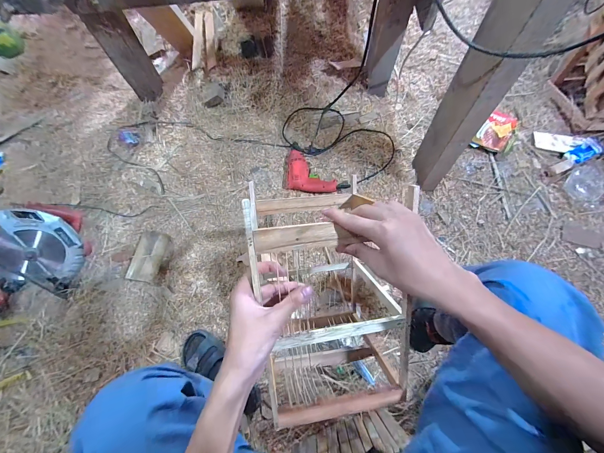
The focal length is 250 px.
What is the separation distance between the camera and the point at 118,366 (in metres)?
0.750

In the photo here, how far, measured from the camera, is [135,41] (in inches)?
34.74

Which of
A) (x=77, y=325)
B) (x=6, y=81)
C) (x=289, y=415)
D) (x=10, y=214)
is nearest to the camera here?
(x=289, y=415)

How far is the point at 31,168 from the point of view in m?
0.997

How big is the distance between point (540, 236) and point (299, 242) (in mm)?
950

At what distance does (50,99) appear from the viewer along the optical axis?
1141 mm

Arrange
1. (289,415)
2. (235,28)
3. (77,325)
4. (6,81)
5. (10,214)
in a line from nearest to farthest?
(289,415) → (10,214) → (77,325) → (235,28) → (6,81)

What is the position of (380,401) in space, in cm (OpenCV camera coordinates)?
(12.3, 27.5, 40.1)

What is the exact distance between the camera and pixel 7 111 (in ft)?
3.596

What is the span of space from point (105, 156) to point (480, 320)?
126.5cm

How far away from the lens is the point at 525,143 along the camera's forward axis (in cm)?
97.5

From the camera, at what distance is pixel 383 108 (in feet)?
3.350

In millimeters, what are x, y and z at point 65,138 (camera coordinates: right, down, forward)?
(-982, -363, 1057)

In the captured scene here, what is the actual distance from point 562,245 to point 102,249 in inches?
59.76

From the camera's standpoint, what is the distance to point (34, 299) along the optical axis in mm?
818

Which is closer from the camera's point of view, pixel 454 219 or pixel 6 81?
pixel 454 219

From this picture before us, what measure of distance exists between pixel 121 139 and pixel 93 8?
1.368ft

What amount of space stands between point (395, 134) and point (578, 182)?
2.080 ft

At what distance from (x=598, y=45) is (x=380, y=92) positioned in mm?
714

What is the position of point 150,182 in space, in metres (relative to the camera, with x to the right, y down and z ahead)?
(-0.580, -0.169, 0.975)

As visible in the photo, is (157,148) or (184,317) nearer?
(184,317)

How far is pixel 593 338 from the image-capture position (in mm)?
281

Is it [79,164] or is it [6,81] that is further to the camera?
[6,81]
